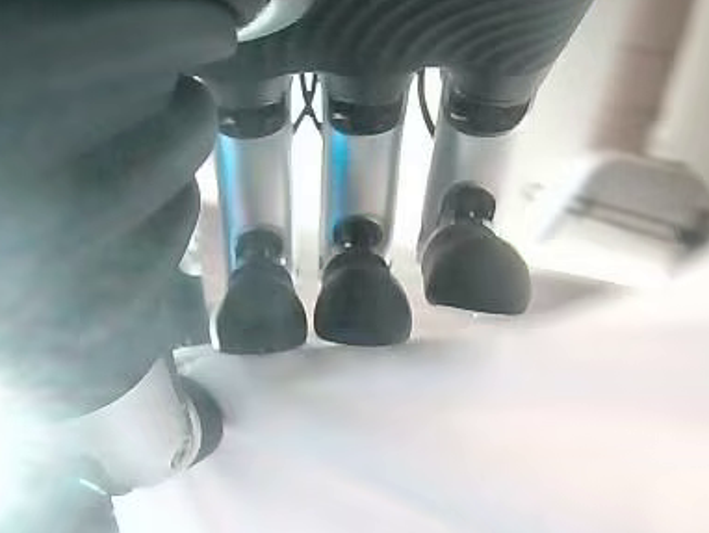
Query: Range to point x=184, y=175?
A) 3.6 cm B) 6.8 cm
Result: B) 6.8 cm
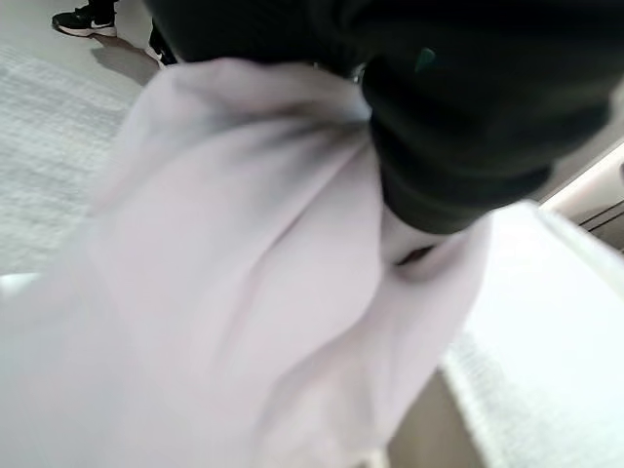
Query: Range to point x=465, y=93?
A) 9.3 cm B) 13.6 cm C) 19.8 cm D) 6.4 cm
Result: D) 6.4 cm
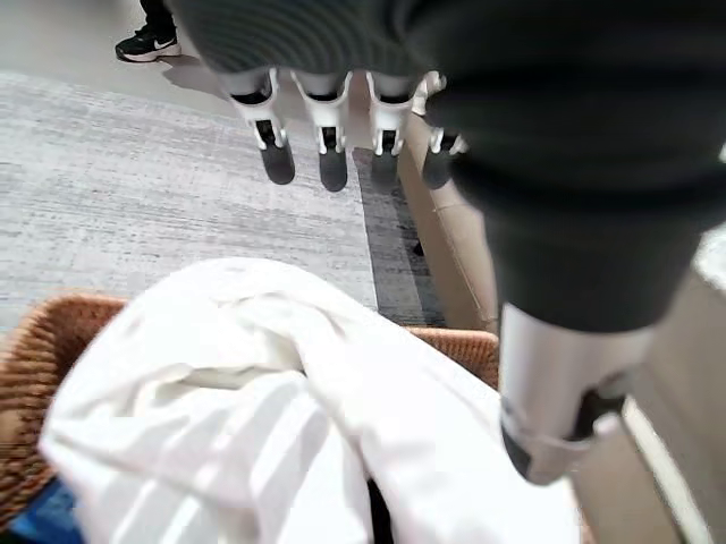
Query: Range to point x=709, y=408?
A) 27.4 cm B) 5.5 cm C) 9.4 cm D) 16.1 cm
Result: A) 27.4 cm
